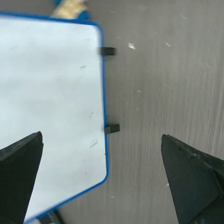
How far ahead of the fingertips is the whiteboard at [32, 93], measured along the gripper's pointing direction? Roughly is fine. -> 12 cm ahead.
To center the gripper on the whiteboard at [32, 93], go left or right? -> Should be left.
